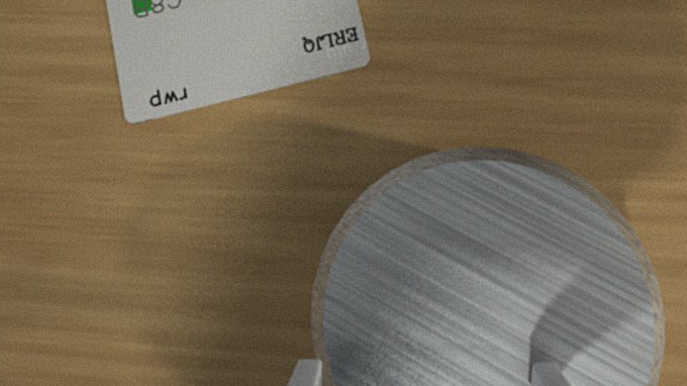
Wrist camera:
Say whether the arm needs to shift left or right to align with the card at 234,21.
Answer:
Should be left.
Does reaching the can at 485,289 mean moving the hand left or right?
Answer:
The can at 485,289? right.
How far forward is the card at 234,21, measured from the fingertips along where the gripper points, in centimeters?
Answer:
7.7 centimeters more.
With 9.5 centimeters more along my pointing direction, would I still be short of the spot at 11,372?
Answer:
no
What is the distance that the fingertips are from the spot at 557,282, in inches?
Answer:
Something like 1.5 inches.
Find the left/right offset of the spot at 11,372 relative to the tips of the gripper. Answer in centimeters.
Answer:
For the spot at 11,372: 13.4 centimeters left.
